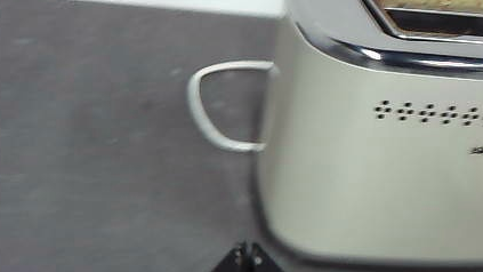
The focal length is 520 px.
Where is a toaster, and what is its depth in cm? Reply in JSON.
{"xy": [433, 137], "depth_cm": 31.8}
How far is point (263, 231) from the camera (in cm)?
42.9
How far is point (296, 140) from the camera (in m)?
0.34
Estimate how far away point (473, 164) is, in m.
0.33
